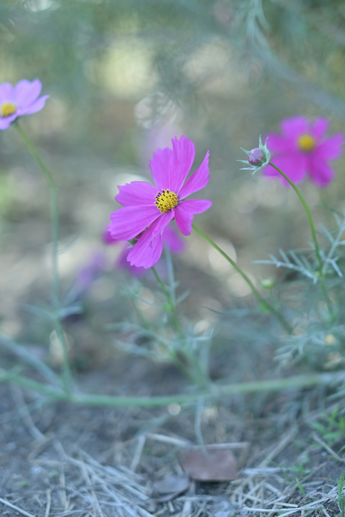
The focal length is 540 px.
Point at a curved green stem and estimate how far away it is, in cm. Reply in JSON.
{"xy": [54, 246], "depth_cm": 35.9}
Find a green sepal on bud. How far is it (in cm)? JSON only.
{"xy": [256, 157], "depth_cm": 26.3}
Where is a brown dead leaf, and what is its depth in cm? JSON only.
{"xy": [211, 465], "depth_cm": 33.3}
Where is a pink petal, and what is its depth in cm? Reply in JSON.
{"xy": [180, 162], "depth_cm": 28.4}
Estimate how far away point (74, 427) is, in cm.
38.2
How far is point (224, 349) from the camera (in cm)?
46.0
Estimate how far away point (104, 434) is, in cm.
37.8
